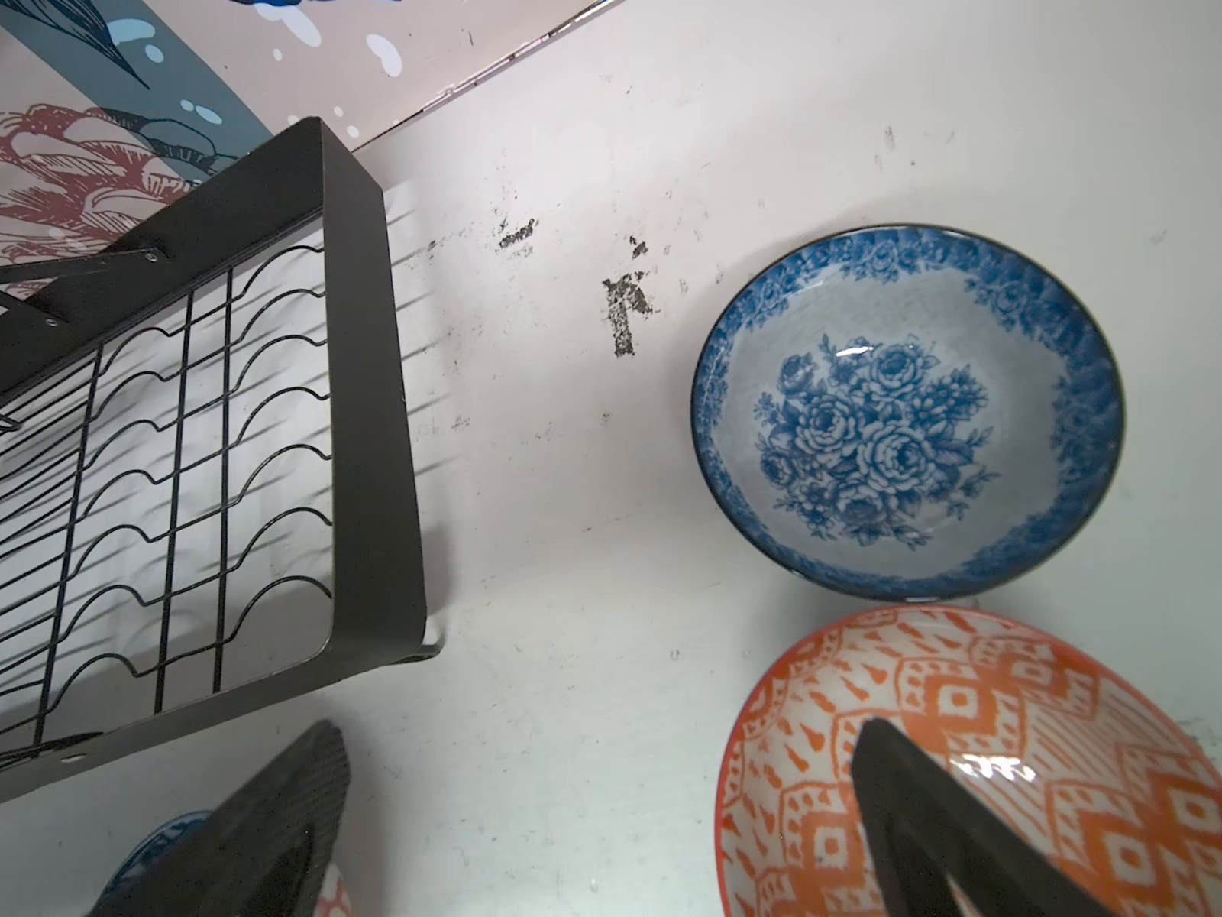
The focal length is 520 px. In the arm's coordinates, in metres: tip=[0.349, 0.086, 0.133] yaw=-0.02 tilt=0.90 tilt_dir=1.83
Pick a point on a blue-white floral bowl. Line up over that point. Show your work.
Blue-white floral bowl: pixel (907, 399)
Where the gripper would land: (698, 706)
Gap right in the image ≈ 0.092 m
Gap up in the image ≈ 0.102 m
Image right, in the arm's axes = (cos(yaw), sin(yaw)) = (cos(-0.02), sin(-0.02)) = (1.000, -0.020)
Image up, in the arm's axes = (-sin(yaw), cos(yaw)) = (0.020, 1.000)
Move = gap right * image right + gap up * image up = 0.092 * (1.000, -0.020) + 0.102 * (0.020, 1.000) = (0.094, 0.100) m
Goal = tip + move = (0.349, 0.086) + (0.094, 0.100) = (0.443, 0.186) m
Distance to move = sqrt(0.094^2 + 0.100^2) = 0.137 m
Lined up already (within 0.02 m)? 0.137 >= 0.02, so no
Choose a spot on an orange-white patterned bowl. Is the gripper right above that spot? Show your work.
Orange-white patterned bowl: pixel (1040, 730)
Where the gripper would land: (698, 706)
Gap right in the image ≈ 0.102 m
Gap up in the image ≈ -0.005 m
Image right, in the arm's axes = (cos(yaw), sin(yaw)) = (cos(-0.02), sin(-0.02)) = (1.000, -0.020)
Image up, in the arm's axes = (-sin(yaw), cos(yaw)) = (0.020, 1.000)
Move = gap right * image right + gap up * image up = 0.102 * (1.000, -0.020) + (-0.005) * (0.020, 1.000) = (0.102, -0.007) m
Goal = tip + move = (0.349, 0.086) + (0.102, -0.007) = (0.451, 0.079) m
Distance to move = sqrt(0.102^2 + (-0.007)^2) = 0.102 m
Lined up (within 0.02 m)? 0.102 >= 0.02, so no
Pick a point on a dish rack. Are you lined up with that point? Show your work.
Dish rack: pixel (149, 533)
Where the gripper would land: (698, 706)
Gap right in the image ≈ -0.312 m
Gap up in the image ≈ 0.085 m
Image right, in the arm's axes = (cos(yaw), sin(yaw)) = (cos(-0.02), sin(-0.02)) = (1.000, -0.020)
Image up, in the arm's axes = (-sin(yaw), cos(yaw)) = (0.020, 1.000)
Move = gap right * image right + gap up * image up = -0.312 * (1.000, -0.020) + 0.085 * (0.020, 1.000) = (-0.310, 0.091) m
Goal = tip + move = (0.349, 0.086) + (-0.310, 0.091) = (0.039, 0.177) m
Distance to move = sqrt((-0.310)^2 + 0.091^2) = 0.323 m
Lined up (within 0.02 m)? 0.323 >= 0.02, so no
